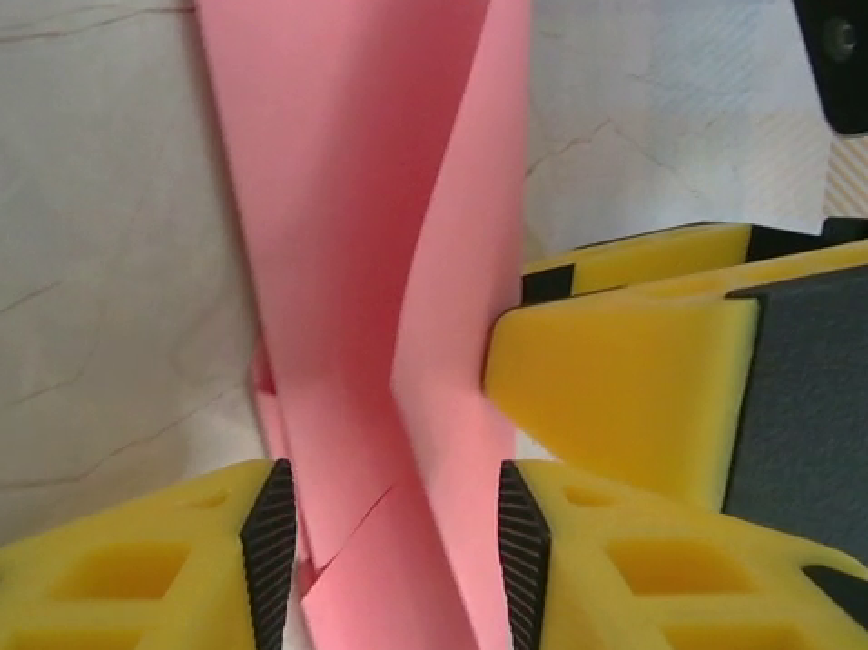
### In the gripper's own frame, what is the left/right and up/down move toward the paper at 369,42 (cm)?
left 0.4; up 4.9

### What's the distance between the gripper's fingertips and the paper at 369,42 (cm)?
6.7

